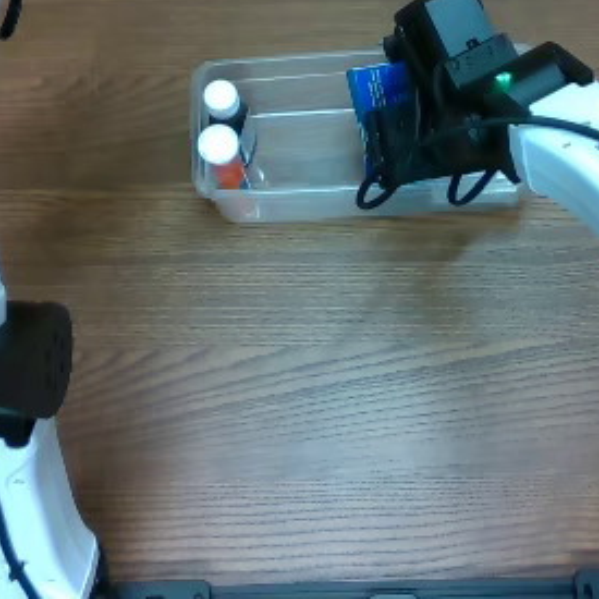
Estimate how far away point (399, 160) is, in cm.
78.9
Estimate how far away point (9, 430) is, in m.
0.523
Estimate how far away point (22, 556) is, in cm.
61.3
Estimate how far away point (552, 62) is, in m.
0.627
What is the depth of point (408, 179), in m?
0.789
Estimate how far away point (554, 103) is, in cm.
59.8
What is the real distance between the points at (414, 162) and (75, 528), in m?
0.367
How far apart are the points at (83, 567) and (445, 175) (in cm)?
39.2
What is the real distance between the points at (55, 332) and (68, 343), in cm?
2.6
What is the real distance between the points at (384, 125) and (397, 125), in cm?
1.1
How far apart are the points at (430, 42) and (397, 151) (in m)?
0.117
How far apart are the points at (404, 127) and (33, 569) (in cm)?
41.4
